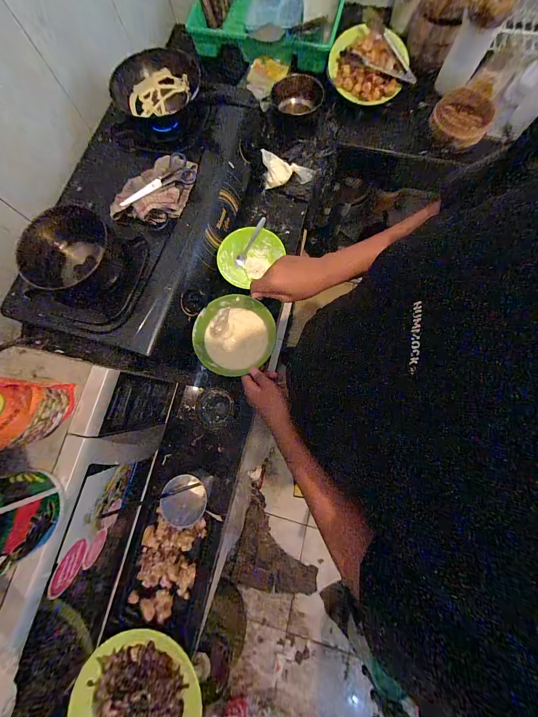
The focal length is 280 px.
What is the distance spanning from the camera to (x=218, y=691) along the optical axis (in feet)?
3.762

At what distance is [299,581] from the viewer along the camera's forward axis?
1319 millimetres

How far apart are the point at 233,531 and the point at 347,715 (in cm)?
91.8

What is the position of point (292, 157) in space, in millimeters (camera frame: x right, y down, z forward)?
(60, -539, 685)

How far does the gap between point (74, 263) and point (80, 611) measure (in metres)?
0.636

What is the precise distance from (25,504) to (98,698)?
477 mm

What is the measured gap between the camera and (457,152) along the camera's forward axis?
697mm

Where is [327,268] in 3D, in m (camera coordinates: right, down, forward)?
(0.097, -0.156, 0.456)

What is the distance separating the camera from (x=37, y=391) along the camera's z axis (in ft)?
1.005

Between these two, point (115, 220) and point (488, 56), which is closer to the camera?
point (115, 220)

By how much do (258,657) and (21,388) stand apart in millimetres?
1539

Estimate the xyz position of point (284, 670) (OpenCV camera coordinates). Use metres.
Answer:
(0.056, 1.233, 1.281)

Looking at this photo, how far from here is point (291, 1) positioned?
713mm

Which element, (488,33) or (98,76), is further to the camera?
(98,76)

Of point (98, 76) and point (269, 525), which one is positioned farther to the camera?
point (269, 525)

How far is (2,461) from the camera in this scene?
0.315 m

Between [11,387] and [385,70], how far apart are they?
3.574 ft

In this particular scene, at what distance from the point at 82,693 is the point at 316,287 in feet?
2.557

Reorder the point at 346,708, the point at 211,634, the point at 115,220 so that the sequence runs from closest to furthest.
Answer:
the point at 115,220 < the point at 211,634 < the point at 346,708

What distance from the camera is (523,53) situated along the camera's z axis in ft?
2.179

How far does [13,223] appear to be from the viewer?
55.5 cm

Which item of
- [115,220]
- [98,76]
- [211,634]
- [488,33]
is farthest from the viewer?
[211,634]

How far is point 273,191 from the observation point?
69.4 centimetres
